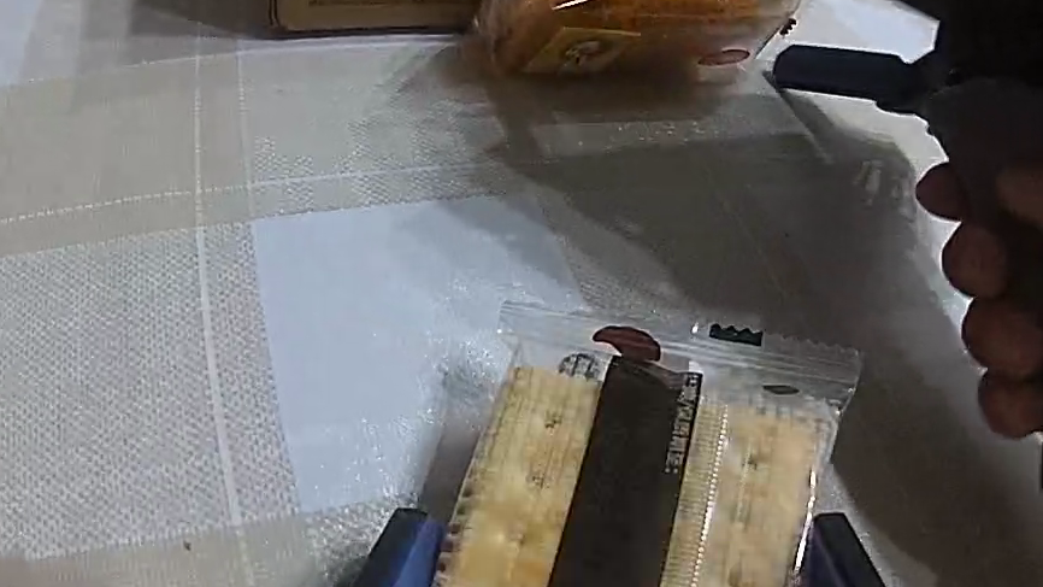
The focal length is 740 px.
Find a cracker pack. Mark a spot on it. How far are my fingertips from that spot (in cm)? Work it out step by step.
Where the fingertips would meet: pixel (620, 545), depth: about 13.1 cm
Cracker pack: pixel (628, 528), depth: about 11.9 cm
Ahead = object depth - fingertip depth = 11.9 - 13.1 = -1.2 cm
Right of the fingertips: about 0.1 cm
Down from the fingertips: about -0.6 cm
Straight-line distance = sqrt(ahead^2 + right^2 + down^2) = sqrt((-1.2)^2 + 0.1^2 + (-0.6)^2) = 1.3 cm
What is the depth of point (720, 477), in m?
0.126
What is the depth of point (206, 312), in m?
0.152
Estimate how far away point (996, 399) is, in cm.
16.5
